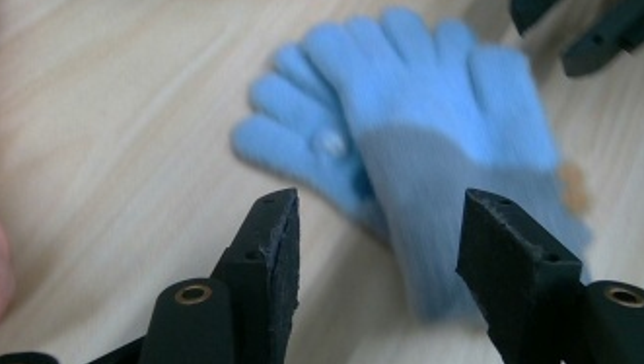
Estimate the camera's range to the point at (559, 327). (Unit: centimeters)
The camera is 6.8 cm from the point at (559, 327).
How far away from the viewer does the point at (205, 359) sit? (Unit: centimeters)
About 5.5 cm from the camera.
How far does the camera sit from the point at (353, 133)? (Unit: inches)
Maybe 6.0 in.
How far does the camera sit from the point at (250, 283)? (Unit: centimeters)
Looks like 7.0 cm.
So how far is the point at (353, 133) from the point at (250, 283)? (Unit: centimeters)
Straight line: 9.2 cm.
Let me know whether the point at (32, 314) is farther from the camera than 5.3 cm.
yes
